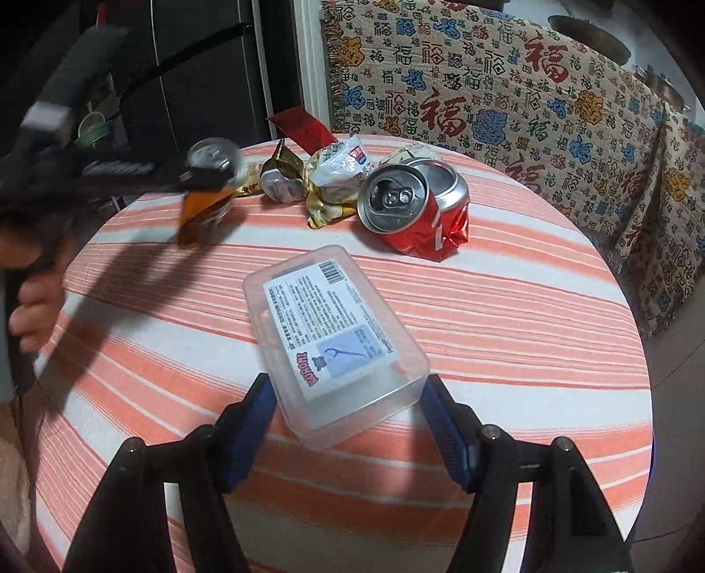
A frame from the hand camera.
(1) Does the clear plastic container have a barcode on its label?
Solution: Yes, it does.
(2) Estimate the distance between the camera and the spot at pixel (352, 480). In cm, please. Tell me briefly.
Solution: It's roughly 9.3 cm from the lens.
(3) Please report the distance between the lens and the crushed red can seen at (414, 233). In cm, please. Use a full sentence.
Solution: The crushed red can seen at (414, 233) sits about 16.3 cm away.
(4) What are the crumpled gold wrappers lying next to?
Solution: The crumpled gold wrappers are lying next to the crushed red cans on the table.
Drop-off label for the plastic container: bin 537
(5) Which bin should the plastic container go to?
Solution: The plastic container should go to bin 537.
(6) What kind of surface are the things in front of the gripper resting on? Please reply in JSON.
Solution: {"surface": "table", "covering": "striped orange and white cloth"}
